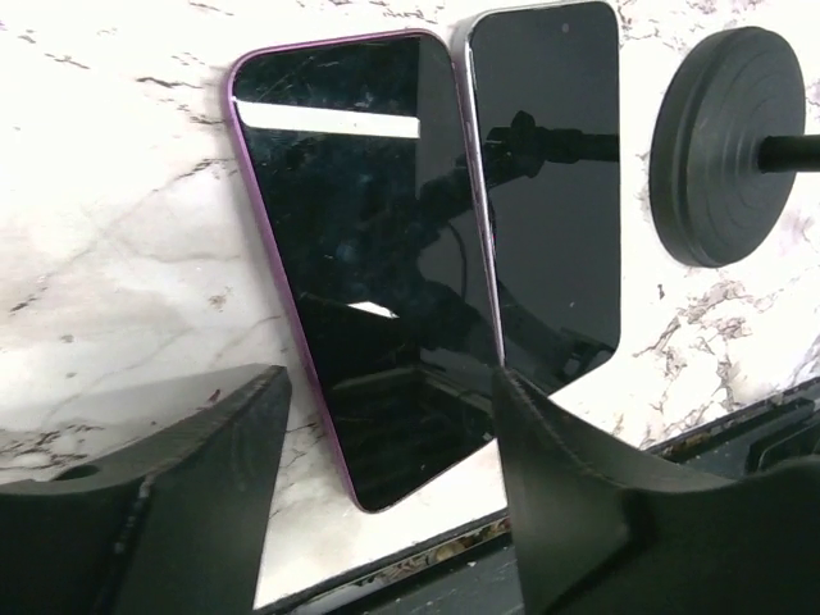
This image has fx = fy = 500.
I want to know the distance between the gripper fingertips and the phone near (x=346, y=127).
0.072 m
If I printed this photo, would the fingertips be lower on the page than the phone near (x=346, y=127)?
yes
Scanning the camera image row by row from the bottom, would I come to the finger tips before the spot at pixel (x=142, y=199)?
yes
